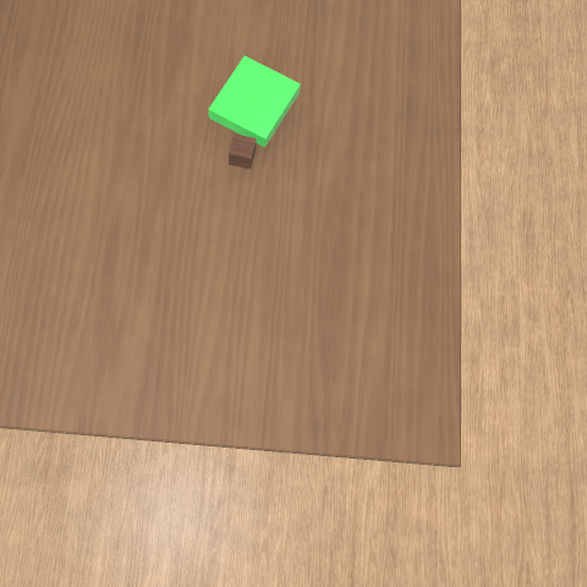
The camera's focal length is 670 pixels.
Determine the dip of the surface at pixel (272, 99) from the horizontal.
0°

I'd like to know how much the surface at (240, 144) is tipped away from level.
0°

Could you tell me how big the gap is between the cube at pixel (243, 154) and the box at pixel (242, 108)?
0.8 cm

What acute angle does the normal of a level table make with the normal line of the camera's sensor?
16°

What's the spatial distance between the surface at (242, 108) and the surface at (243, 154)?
6.7 cm

